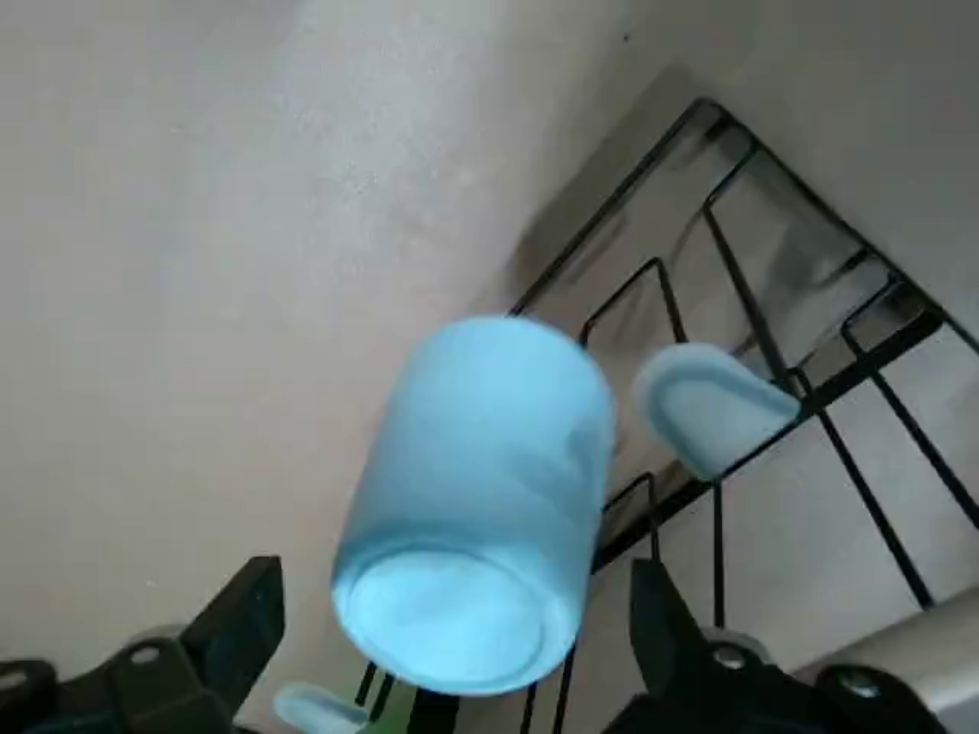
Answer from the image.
- the light blue cup span across: 5.9 cm
- true length of the light blue cup: 9.7 cm
- the light blue cup observed depth: 12.6 cm
